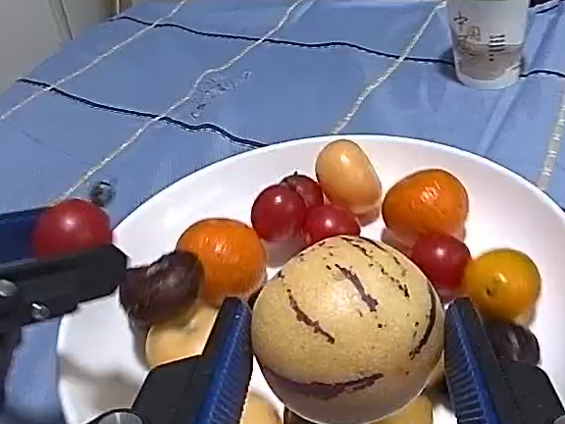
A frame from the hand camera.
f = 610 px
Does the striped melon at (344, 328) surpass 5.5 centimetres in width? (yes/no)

No

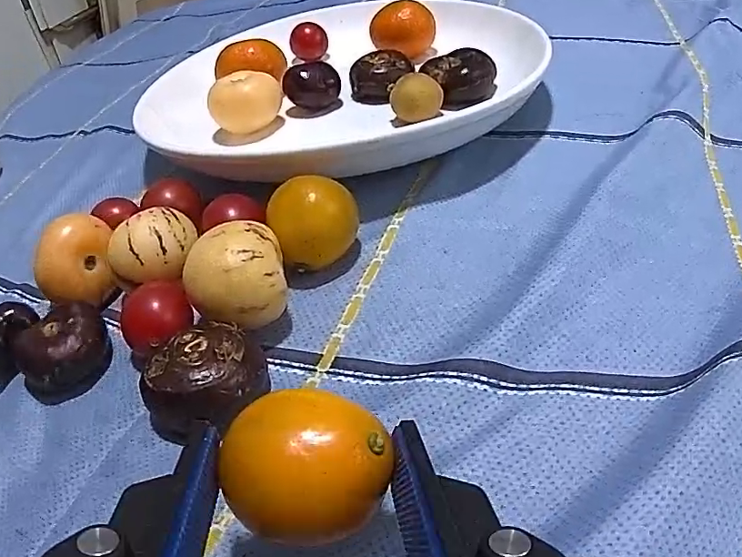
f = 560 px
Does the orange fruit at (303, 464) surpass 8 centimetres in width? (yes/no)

No

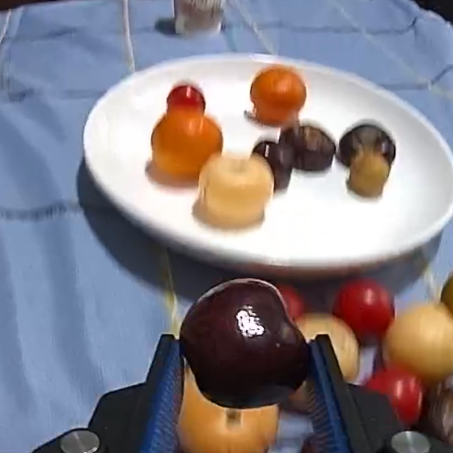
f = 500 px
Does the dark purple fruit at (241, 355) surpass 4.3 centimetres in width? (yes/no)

No

